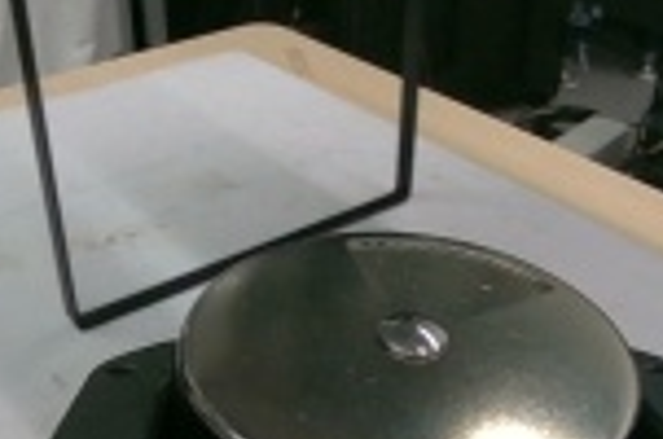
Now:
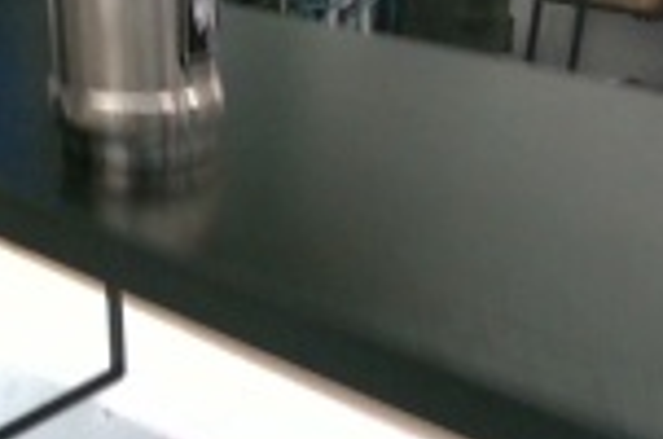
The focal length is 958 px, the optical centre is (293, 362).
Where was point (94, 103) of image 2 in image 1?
out of view
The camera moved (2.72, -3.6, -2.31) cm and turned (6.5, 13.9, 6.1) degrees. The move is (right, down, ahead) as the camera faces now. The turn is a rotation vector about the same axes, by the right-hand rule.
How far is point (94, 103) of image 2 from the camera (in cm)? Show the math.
In image 1: out of view, so can't triangulate
Depth ≈ 21.8 cm
